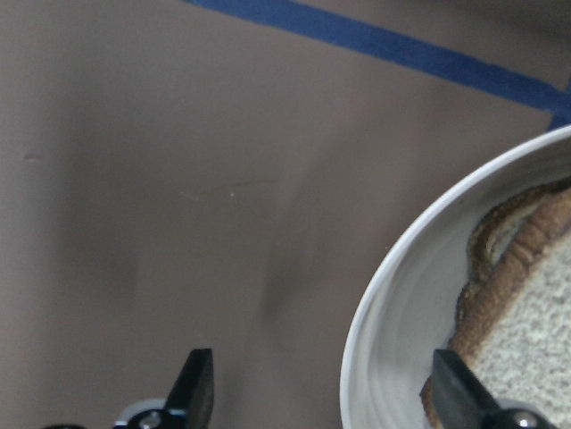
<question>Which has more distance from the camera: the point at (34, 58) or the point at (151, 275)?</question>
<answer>The point at (151, 275) is the more distant one.</answer>
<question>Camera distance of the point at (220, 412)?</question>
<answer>184mm.</answer>
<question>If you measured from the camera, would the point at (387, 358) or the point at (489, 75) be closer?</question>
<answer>Should be the point at (489, 75).</answer>
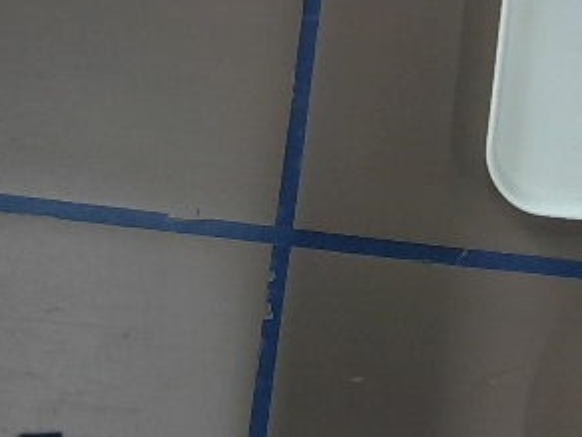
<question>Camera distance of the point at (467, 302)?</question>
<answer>521mm.</answer>
